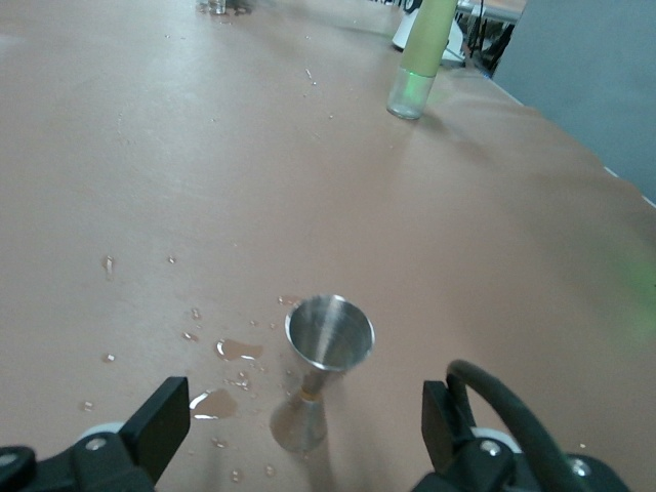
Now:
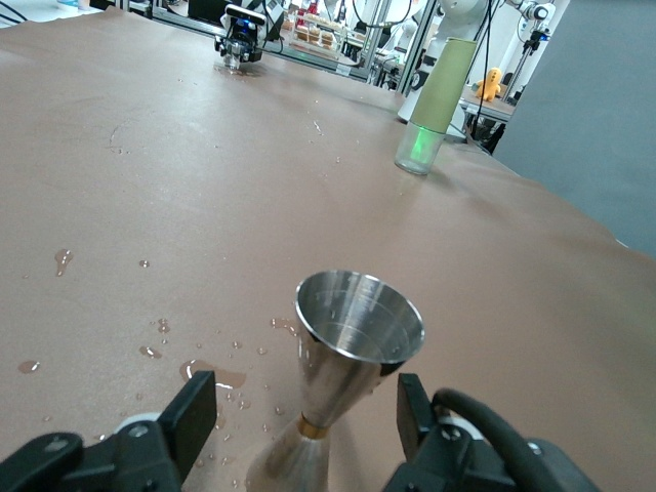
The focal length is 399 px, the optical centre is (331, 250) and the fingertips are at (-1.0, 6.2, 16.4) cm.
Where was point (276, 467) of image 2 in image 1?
[288, 419]
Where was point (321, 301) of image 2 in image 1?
[304, 318]
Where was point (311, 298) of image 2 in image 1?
[297, 316]
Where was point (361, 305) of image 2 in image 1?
[334, 316]
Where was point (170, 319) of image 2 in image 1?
[200, 307]
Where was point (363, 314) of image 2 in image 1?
[336, 321]
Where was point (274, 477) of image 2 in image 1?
[287, 424]
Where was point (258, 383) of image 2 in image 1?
[273, 353]
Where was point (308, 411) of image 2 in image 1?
[304, 384]
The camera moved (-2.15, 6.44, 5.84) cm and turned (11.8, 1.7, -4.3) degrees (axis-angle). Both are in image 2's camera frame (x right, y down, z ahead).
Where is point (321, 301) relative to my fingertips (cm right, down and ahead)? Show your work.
Same point in image 1: (304, 318)
Lens distortion: small
With the camera's turn undone = (304, 318) rotated by (-11.8, -1.7, 4.3) degrees = (282, 404)
Disparity in y = 404 − 301 = 103 px
Pixels from centre = 404 − 250 = 154 px
Depth = (focal length × move down − pixels from centre × move ahead) ÷ disparity = (399 × 6.44 − 154 × 5.84) ÷ 103 = (2569.56 − 899.36) ÷ 103 = 1670.2 ÷ 103 = 16.2 cm
Right of the camera = (x − centre x) × depth ÷ focal length = (321 − 331) × 16.2 ÷ 399 = -0.4 cm
Down from the camera = (y − centre y) × depth ÷ focal length = (301 − 250) × 16.2 ÷ 399 = 2.1 cm
From the fingertips = (right, down, depth) − fingertips = (-0.4, 2.1, 16.2) − (-1.0, 6.2, 16.4) = (0.6, -4.1, -0.2) cm
Between the fingers? no
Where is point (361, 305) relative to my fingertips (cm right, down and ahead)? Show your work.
Same point in image 1: (334, 316)
Lens distortion: small
With the camera's turn undone = (334, 316) rotated by (-11.8, -1.7, 4.3) degrees = (313, 404)
Disparity in y = 404 − 305 = 99 px
Pixels from centre = 404 − 250 = 154 px
Depth = (focal length × move down − pixels from centre × move ahead) ÷ disparity = (399 × 6.44 − 154 × 5.84) ÷ 99 = (2569.56 − 899.36) ÷ 99 = 1670.2 ÷ 99 = 16.9 cm
Right of the camera = (x − centre x) × depth ÷ focal length = (361 − 331) × 16.9 ÷ 399 = 1.3 cm
Down from the camera = (y − centre y) × depth ÷ focal length = (305 − 250) × 16.9 ÷ 399 = 2.3 cm
From the fingertips = (right, down, depth) − fingertips = (1.3, 2.3, 16.9) − (-1.0, 6.2, 16.4) = (2.3, -3.9, 0.5) cm
Between the fingers? no
